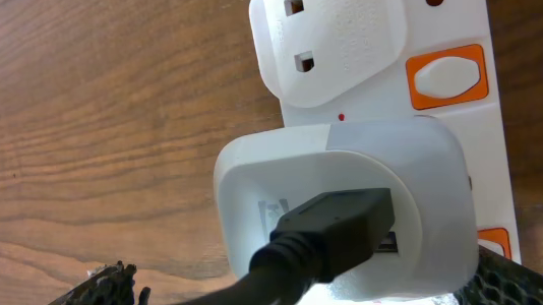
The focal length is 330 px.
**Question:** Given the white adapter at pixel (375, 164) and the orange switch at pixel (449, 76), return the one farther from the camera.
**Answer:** That would be the orange switch.

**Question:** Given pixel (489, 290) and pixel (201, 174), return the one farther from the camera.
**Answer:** That would be pixel (201, 174).

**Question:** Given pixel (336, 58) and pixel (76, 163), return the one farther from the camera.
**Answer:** That would be pixel (76, 163).

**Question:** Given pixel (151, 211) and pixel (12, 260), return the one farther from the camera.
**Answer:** That would be pixel (12, 260).

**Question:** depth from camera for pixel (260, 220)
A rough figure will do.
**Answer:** Approximately 3 inches.

